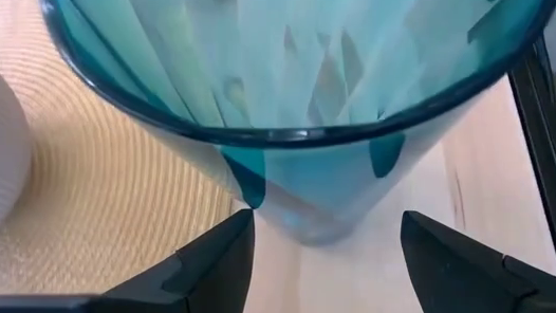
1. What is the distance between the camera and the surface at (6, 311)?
3.6 centimetres
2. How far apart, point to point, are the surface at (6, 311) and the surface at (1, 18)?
35.9 centimetres
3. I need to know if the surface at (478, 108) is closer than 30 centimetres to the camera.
yes
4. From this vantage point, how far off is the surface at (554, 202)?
19.2 centimetres
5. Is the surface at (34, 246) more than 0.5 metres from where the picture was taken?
no
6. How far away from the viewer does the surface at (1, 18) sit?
30.3 centimetres
